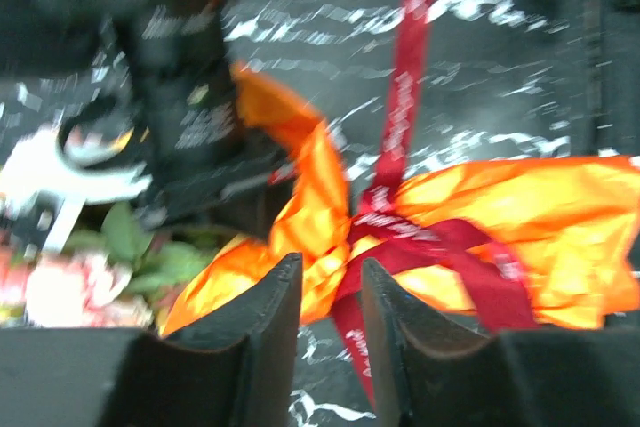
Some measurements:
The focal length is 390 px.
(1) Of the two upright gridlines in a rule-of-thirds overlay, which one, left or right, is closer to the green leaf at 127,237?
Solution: left
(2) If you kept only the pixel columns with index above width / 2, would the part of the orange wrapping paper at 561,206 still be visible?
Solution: yes
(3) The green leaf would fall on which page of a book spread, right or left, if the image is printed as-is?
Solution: left
